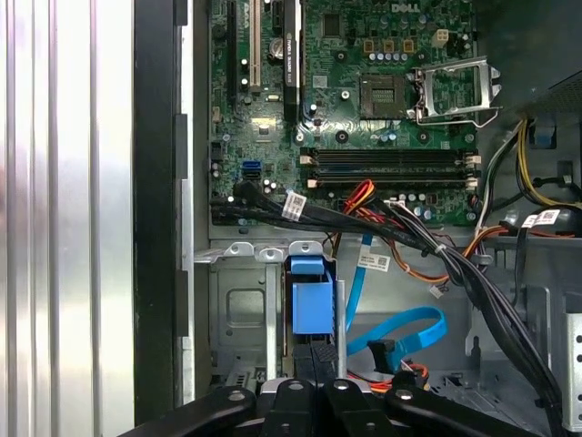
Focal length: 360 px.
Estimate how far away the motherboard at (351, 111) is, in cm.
31.6
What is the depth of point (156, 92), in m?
0.170
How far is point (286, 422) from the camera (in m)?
0.089
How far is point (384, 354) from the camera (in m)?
0.157
